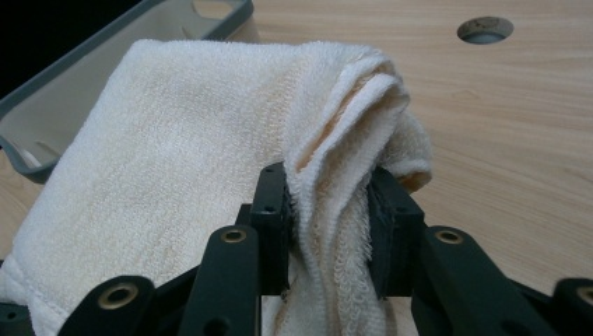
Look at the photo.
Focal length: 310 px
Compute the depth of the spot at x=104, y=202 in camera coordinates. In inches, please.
About 5.2 inches.
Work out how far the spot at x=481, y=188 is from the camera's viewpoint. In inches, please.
About 8.2 inches.
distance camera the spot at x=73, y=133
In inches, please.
About 14.4 inches.
